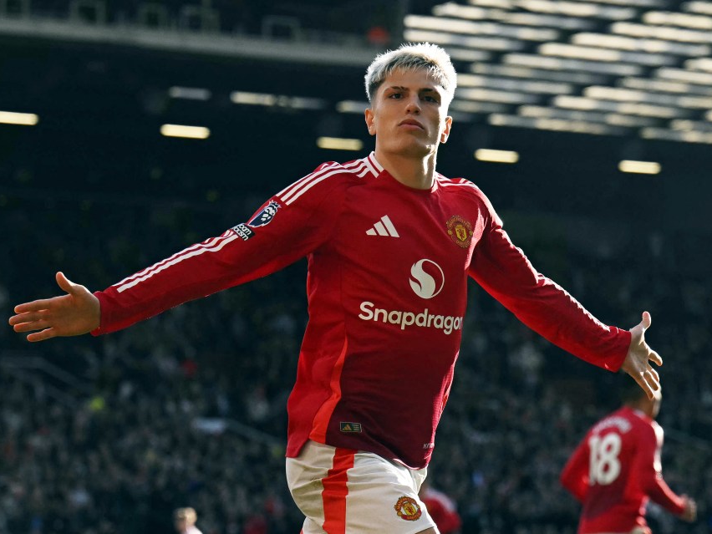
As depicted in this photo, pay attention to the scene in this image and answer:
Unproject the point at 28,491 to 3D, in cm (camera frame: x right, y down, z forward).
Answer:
(-494, 339, 3944)

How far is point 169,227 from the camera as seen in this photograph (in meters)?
59.0

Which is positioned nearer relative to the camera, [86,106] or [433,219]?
[433,219]

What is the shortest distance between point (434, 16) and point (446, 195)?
115 ft

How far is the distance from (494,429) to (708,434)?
17.8ft

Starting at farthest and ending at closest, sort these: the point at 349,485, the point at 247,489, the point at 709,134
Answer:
the point at 709,134 → the point at 247,489 → the point at 349,485

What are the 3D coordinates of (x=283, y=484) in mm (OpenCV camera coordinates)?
(-1207, 3627, 43601)

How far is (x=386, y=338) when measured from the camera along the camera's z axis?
8.67 m

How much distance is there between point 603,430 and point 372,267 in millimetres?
10760

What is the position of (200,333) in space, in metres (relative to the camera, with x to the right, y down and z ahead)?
(-3.24, 1.38, 54.58)

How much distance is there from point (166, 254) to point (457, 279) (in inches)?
1966

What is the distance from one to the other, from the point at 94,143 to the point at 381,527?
4704 cm

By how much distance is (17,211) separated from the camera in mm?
56105

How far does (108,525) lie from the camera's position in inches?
1515

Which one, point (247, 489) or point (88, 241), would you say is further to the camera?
point (88, 241)

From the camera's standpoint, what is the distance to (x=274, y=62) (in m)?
45.3

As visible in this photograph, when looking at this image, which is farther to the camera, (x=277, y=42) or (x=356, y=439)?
(x=277, y=42)

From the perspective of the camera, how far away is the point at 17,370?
162 feet

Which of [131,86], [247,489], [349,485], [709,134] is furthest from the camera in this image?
[709,134]

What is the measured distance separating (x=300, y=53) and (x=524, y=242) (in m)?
19.4

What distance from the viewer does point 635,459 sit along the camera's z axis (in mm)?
18879

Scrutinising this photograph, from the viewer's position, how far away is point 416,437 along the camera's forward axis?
348 inches

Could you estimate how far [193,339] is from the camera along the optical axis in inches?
2126
